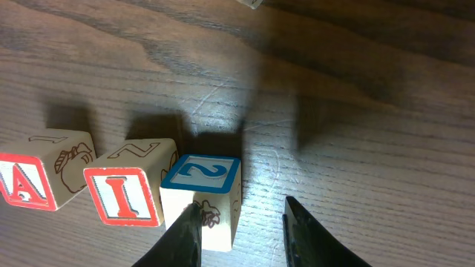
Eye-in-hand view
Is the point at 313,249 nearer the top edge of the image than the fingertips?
No
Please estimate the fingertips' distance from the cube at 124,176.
Approx. 4.8 centimeters
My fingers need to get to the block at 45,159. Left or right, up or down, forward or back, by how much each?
Left: 8.3 centimeters / up: 1.7 centimeters / forward: 1.7 centimeters
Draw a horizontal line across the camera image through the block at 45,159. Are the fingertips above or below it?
Below
